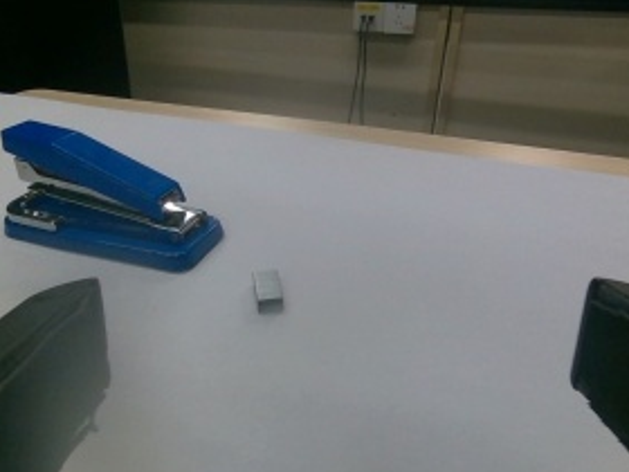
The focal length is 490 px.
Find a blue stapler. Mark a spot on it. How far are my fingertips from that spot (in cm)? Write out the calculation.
Where the fingertips would meet: pixel (332, 290), depth: about 11.2 cm
Blue stapler: pixel (99, 207), depth: about 28.1 cm
Ahead = object depth - fingertip depth = 28.1 - 11.2 = 16.9 cm
Right of the fingertips: about -12.0 cm
Down from the fingertips: about -3.8 cm
Distance = sqrt(ahead^2 + right^2 + down^2) = sqrt(16.9^2 + (-12.0)^2 + (-3.8)^2) = 21.1 cm
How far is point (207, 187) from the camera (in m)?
0.351
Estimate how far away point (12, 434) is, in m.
0.062
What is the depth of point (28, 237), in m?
0.290
